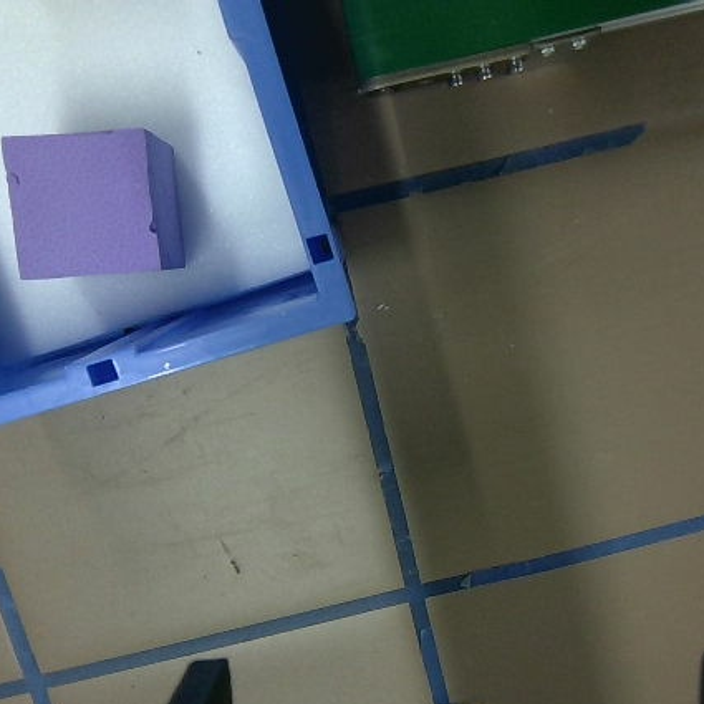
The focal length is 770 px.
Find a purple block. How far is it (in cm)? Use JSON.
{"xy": [91, 194], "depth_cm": 33.0}
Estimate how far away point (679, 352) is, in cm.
44.6
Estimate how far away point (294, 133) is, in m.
0.291
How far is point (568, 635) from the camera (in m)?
0.483
